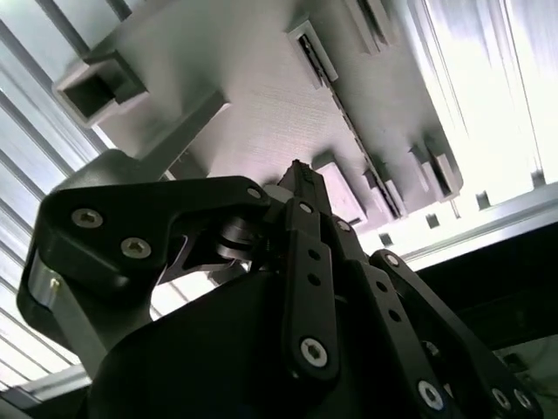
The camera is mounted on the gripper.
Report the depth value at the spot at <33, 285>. About 3.2 inches
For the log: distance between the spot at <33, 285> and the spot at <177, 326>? About 1.6 inches
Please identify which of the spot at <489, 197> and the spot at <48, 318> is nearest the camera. The spot at <48, 318>
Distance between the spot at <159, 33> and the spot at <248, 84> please About 2.5 inches
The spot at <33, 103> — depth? About 9.8 inches
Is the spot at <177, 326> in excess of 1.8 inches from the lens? Yes
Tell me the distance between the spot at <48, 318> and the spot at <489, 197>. About 11.2 inches
